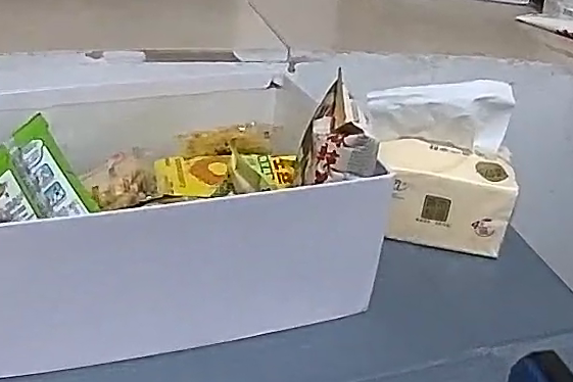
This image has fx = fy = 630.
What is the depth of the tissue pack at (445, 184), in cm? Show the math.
Real size ≈ 8.9 cm
Edge pixels: (433, 247), (453, 147)
Size in the image = √((453 − 433)² + (247 − 147)²) = 102 px
Distance from the camera = focal length × real size / size in the image = 630 × 8.9 / 102 = 55.0 cm
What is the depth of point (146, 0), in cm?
75.5
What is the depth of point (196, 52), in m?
0.587
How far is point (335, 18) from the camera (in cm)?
73.9
